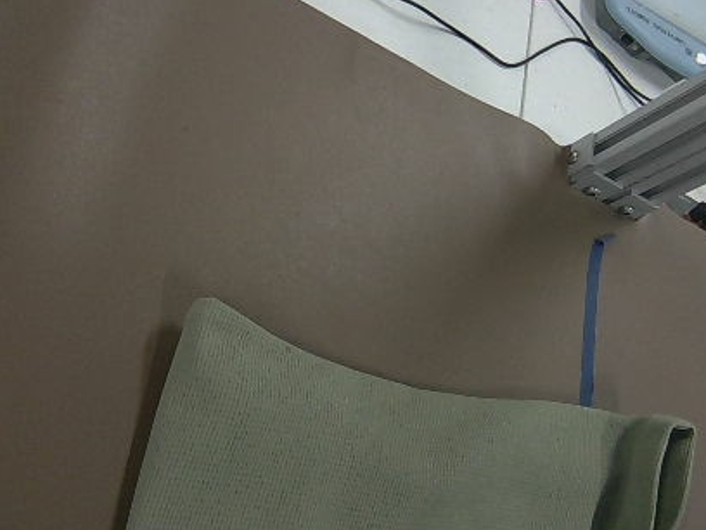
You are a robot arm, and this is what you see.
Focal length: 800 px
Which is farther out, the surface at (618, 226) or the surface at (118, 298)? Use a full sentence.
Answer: Comparing the surface at (618, 226) with the surface at (118, 298), the object at greater depth is the surface at (618, 226).
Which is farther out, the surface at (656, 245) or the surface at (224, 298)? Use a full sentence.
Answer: Comparing the surface at (656, 245) with the surface at (224, 298), the object at greater depth is the surface at (656, 245).
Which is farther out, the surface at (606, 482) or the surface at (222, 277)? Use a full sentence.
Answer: Comparing the surface at (606, 482) with the surface at (222, 277), the object at greater depth is the surface at (606, 482).
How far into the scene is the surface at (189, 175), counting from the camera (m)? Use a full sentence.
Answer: From the lens, the surface at (189, 175) is about 0.397 metres away.
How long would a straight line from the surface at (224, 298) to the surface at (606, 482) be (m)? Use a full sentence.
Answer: distance from the surface at (224, 298) to the surface at (606, 482) is roughly 0.252 metres
